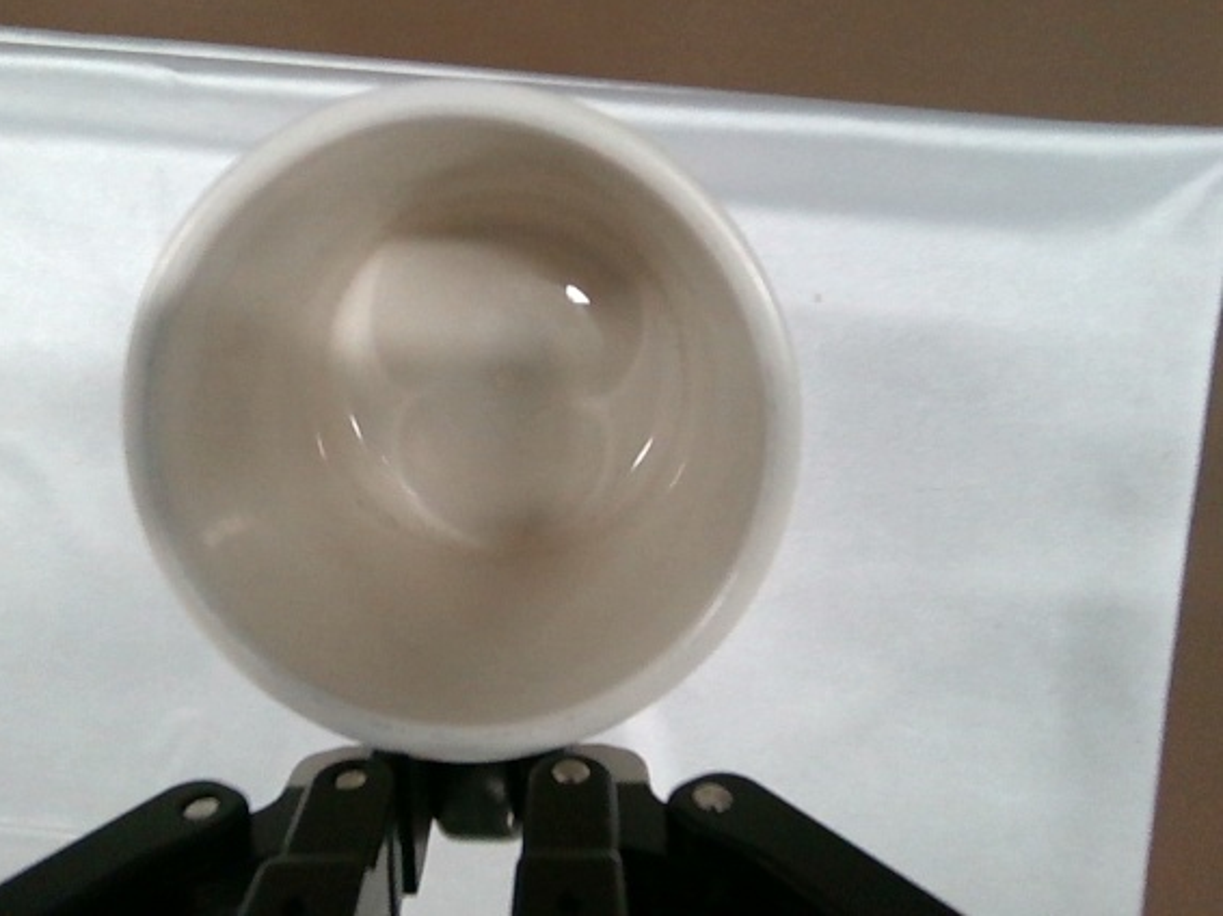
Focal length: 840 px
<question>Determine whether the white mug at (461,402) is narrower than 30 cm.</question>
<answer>Yes</answer>
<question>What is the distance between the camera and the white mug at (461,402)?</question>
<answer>197 mm.</answer>
